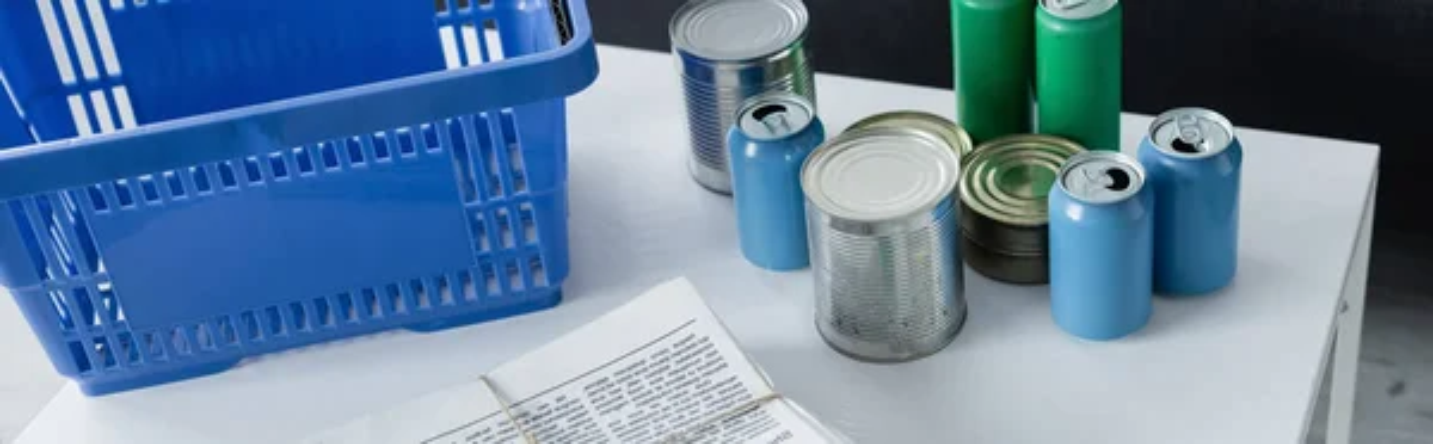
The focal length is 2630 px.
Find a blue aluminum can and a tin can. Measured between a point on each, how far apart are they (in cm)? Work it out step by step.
Blue aluminum can: pixel (1102, 247), depth ≈ 163.3 cm
Tin can: pixel (884, 244), depth ≈ 163.3 cm
Difference in the image plane ≈ 13.5 cm
Depth difference = 163.3 − 163.3 = 0.0 cm
Total distance = √(difference in the image plane² + depth difference²) = √(13.5² + 0.0²) = 13.5 cm
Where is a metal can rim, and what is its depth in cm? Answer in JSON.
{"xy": [851, 144], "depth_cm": 169.4}
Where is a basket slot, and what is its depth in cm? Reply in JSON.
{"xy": [474, 158], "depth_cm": 169.9}
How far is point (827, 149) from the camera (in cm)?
168.5
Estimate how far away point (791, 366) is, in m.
1.71
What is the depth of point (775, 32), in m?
1.81
